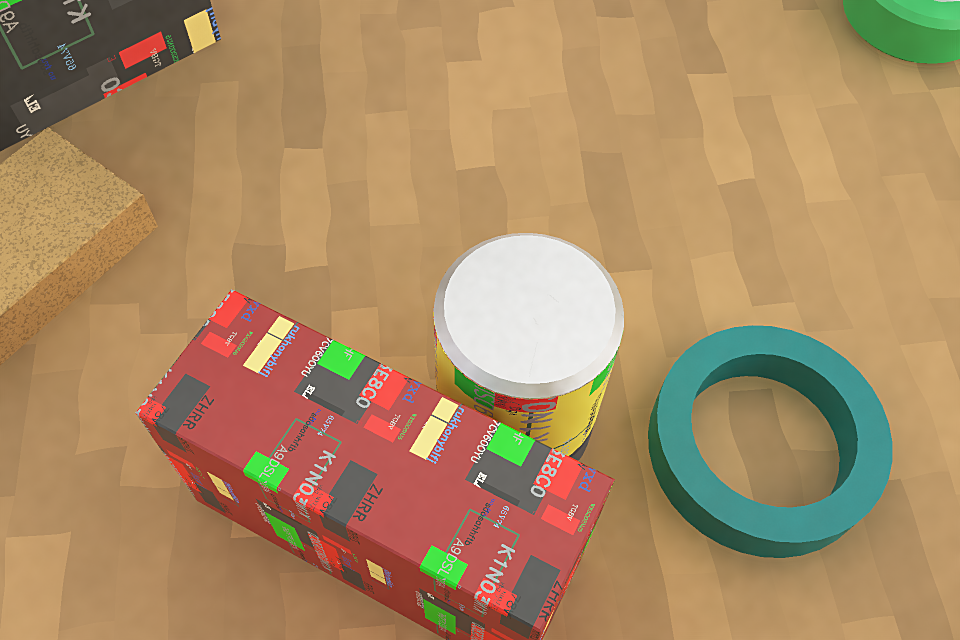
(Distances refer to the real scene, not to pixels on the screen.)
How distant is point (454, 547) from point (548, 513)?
0.04 meters

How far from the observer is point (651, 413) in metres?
0.47

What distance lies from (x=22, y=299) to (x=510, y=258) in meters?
0.24

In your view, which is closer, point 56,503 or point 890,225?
point 56,503

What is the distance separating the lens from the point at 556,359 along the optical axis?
0.36 metres

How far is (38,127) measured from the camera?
0.54 m

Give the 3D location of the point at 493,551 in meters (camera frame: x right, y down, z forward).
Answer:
(0.005, 0.080, 0.332)

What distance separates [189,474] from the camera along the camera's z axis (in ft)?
1.31

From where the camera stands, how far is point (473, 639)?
384 mm

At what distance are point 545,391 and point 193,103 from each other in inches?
12.54

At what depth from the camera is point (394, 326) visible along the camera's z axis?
48.9 cm

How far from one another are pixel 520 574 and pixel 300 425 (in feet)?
0.32

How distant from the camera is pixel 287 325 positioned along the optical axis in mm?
374

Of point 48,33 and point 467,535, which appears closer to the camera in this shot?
point 467,535

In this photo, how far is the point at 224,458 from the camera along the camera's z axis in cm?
34.6

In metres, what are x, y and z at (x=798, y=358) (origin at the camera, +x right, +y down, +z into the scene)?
(0.152, 0.018, 0.459)

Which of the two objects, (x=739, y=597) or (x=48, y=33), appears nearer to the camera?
(x=739, y=597)
